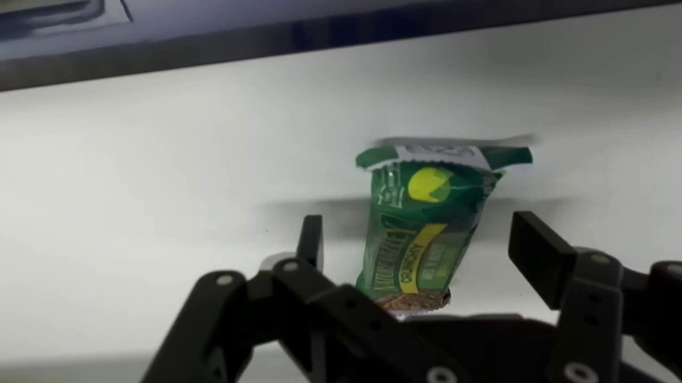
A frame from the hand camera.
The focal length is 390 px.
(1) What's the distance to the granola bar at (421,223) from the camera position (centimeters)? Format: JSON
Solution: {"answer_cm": 14.4}
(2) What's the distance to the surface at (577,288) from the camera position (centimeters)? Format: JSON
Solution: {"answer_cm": 9.5}
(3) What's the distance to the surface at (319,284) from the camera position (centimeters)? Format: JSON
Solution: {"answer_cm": 10.3}
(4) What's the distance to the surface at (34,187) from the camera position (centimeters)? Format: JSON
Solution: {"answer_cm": 16.1}
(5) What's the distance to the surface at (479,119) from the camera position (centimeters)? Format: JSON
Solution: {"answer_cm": 13.8}
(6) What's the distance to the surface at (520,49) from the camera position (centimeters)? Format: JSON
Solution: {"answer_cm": 11.9}
